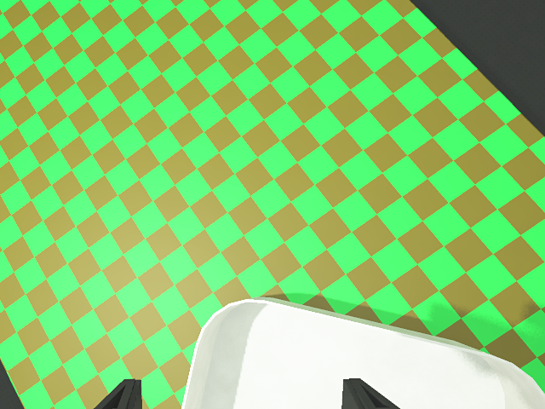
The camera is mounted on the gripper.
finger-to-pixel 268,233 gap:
12.6 inches
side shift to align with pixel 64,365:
left by 6.6 inches
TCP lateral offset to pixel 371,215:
right by 5.9 inches
